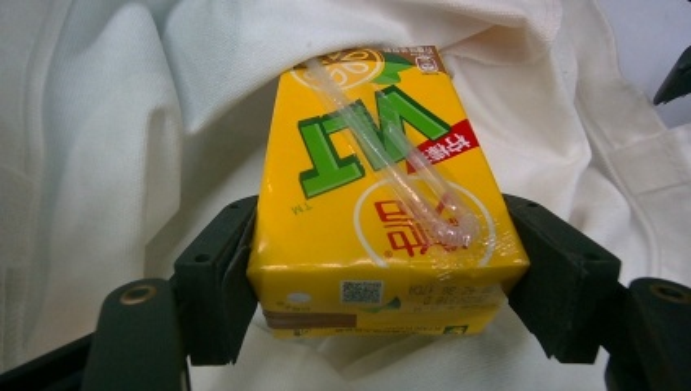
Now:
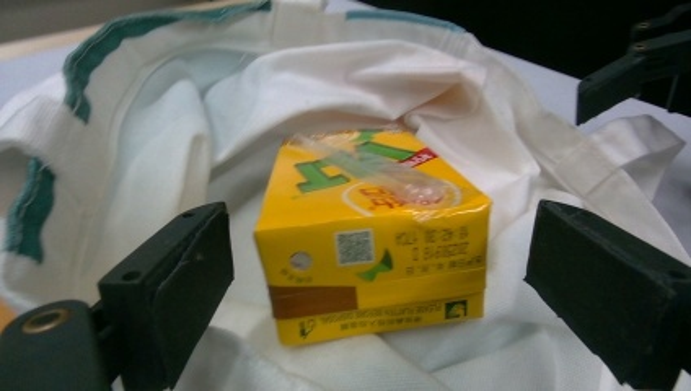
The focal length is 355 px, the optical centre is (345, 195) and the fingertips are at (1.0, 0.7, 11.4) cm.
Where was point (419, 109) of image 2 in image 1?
[457, 48]
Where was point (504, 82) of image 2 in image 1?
[579, 21]
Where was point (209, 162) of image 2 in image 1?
[179, 138]
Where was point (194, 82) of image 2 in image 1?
[146, 4]
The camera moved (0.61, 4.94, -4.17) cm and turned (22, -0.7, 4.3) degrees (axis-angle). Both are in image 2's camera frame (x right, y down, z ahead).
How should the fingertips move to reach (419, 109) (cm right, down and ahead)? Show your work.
Same point in image 1: (457, 48)
Lens distortion: small
Without the rotation = (457, 48) rotated by (-22, 0.7, -4.3) degrees = (447, 184)
Shift in y = 184 - 109 = 75 px
Pixels from centre = 184 - 195 = -11 px
Depth = (focal length * move down - pixels from centre * move ahead) / shift = (355 * 4.94 - (-11) * (-4.17)) / 75 = (1753.7 - 45.87) / 75 = 1707.83 / 75 = 22.8 cm
Right of the camera = (x - centre x) * depth / focal length = (419 - 345) * 22.8 / 355 = 4.8 cm
Down from the camera = (y - centre y) * depth / focal length = (109 - 195) * 22.8 / 355 = -5.5 cm
Offset = (right, down, depth) - fingertips = (4.8, -5.5, 22.8) - (1.0, 0.7, 11.4) = (3.8, -6.2, 11.4) cm
Would the fingertips close on that exact spot? no
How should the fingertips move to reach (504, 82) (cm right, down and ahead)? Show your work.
Same point in image 1: (579, 21)
Lens distortion: small
Without the rotation = (579, 21) rotated by (-22, 0.7, -4.3) degrees = (552, 154)
Shift in y = 154 - 82 = 72 px
Pixels from centre = 154 - 195 = -41 px
Depth = (focal length * move down - pixels from centre * move ahead) / shift = (355 * 4.94 - (-41) * (-4.17)) / 72 = (1753.7 - 170.97) / 72 = 1582.73 / 72 = 22.0 cm
Right of the camera: about 9.9 cm
Down from the camera: about -7.1 cm
Offset = (right, down, depth) - fingertips = (9.9, -7.1, 22.0) - (1.0, 0.7, 11.4) = (8.9, -7.8, 10.6) cm
Would the fingertips close on that exact spot? no
